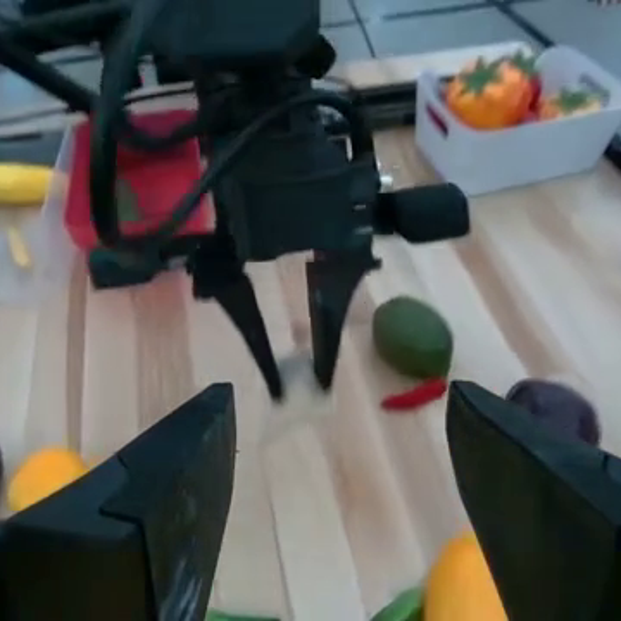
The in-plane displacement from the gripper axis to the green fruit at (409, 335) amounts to 8 cm right and 11 cm down.
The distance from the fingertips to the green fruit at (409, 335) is 33 cm.
